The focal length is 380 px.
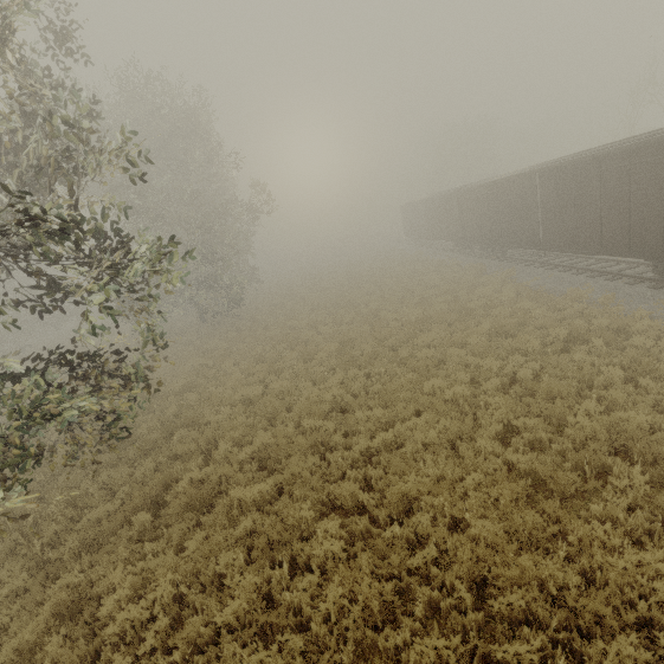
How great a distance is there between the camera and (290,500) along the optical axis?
7.54m

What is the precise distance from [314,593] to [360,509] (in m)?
1.97

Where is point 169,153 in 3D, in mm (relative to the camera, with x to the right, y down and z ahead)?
(-9594, -10566, 23159)

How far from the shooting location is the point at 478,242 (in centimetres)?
2521

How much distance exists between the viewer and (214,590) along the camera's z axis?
19.0ft

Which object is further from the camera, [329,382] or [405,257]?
[405,257]

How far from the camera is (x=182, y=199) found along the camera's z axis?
24.0m

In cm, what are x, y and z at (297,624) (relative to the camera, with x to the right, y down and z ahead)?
(-49, 419, 529)

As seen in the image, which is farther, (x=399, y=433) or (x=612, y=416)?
(x=399, y=433)

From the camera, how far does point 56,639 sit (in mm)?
5587

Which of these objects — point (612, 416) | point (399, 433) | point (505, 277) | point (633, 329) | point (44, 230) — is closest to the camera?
point (44, 230)

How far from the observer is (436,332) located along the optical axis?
48.7ft

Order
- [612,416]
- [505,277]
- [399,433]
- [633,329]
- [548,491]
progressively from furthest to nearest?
[505,277] > [633,329] > [399,433] > [612,416] > [548,491]

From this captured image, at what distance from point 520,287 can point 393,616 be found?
1569 centimetres

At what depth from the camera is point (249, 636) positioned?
5098mm

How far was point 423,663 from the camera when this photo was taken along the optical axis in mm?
4224

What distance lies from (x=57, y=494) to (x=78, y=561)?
277cm

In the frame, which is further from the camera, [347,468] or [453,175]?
[453,175]

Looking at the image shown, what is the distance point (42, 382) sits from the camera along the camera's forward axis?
6.70 metres

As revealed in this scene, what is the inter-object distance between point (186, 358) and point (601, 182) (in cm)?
1987

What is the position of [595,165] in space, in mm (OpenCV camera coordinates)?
(9568, -6014, 13706)

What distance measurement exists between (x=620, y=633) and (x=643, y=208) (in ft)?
42.1
